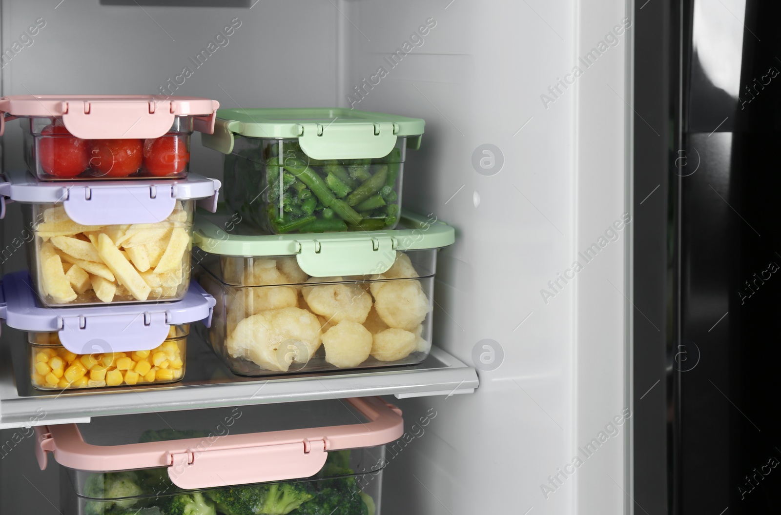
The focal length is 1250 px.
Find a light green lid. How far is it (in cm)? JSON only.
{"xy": [329, 246], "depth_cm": 79.5}
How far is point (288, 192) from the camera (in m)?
0.808
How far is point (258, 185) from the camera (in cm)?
82.2
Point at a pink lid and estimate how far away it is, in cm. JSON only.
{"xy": [229, 450], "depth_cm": 78.7}
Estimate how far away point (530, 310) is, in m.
0.747
